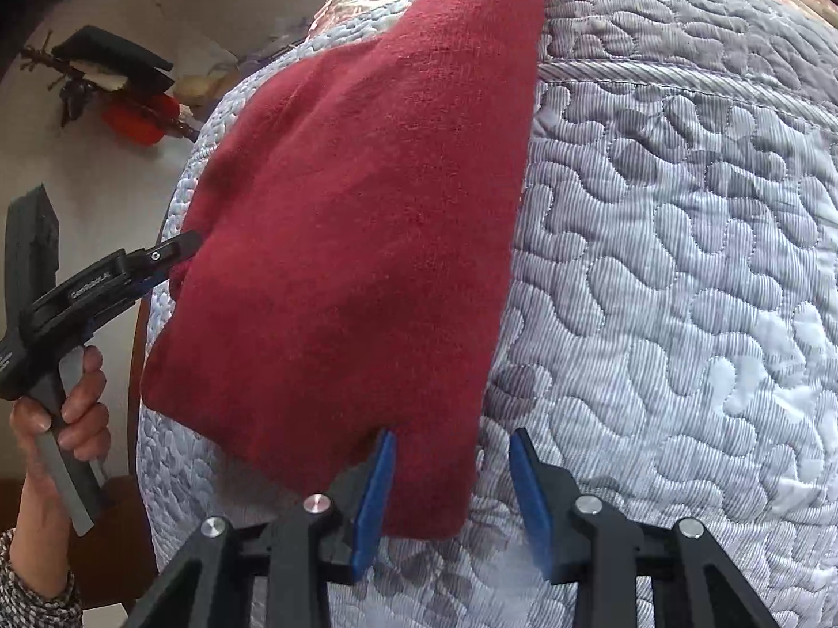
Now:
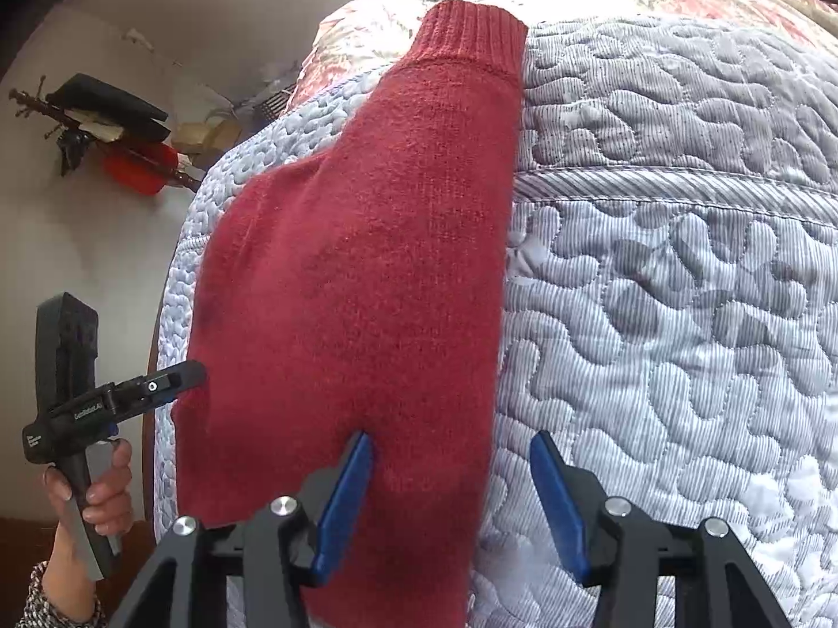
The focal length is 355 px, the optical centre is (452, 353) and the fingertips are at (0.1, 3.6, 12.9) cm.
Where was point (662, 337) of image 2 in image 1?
[661, 182]
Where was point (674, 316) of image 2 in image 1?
[671, 167]
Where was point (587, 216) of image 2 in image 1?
[593, 93]
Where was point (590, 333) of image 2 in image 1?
[599, 177]
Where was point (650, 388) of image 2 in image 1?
[655, 224]
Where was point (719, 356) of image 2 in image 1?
[714, 201]
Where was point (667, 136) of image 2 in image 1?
[660, 42]
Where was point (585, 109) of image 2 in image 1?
[592, 21]
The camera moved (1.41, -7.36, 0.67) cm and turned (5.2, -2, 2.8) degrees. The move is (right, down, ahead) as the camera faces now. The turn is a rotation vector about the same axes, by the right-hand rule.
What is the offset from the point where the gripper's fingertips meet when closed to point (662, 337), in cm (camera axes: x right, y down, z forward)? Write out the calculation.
In image 1: (661, 182)
Lens distortion: too large to triangulate
Depth ≈ 14.2 cm
Right of the camera ≈ 9.6 cm
Down from the camera ≈ -0.8 cm
Offset = (right, down, depth) - fingertips = (9.6, -0.8, 14.2) - (0.1, 3.6, 12.9) = (9.5, -4.4, 1.3) cm
Would closing now pinch that exact spot? no
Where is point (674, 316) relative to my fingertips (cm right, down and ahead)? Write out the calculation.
In image 1: (671, 167)
Lens distortion: too large to triangulate
Depth ≈ 14.0 cm
Right of the camera ≈ 10.3 cm
Down from the camera ≈ -1.7 cm
Offset = (right, down, depth) - fingertips = (10.3, -1.7, 14.0) - (0.1, 3.6, 12.9) = (10.2, -5.3, 1.1) cm
Would closing now pinch that exact spot? no
